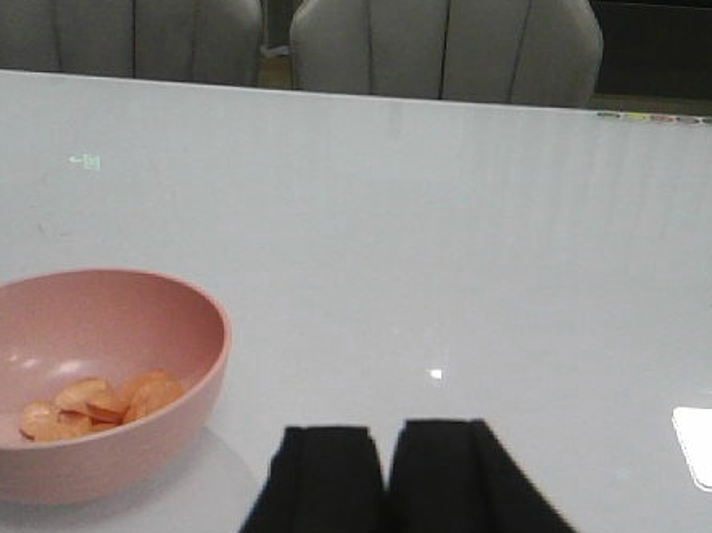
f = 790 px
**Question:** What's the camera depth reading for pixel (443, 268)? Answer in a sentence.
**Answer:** That's 21.3 inches.

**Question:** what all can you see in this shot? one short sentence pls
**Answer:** A pink bowl with orange chip-like pieces in it, a shiny white table, grey padded chairs, dark gripper fingers and part of a white object at the right edge.

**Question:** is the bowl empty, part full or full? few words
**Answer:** Partly full

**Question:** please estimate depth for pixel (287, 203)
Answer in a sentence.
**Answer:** The depth is 24.7 inches.

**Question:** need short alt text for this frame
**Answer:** Pink bowl of orange pieces on white table

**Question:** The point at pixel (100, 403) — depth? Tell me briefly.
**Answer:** Close to 14.1 inches.

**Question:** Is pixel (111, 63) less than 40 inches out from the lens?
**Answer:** no

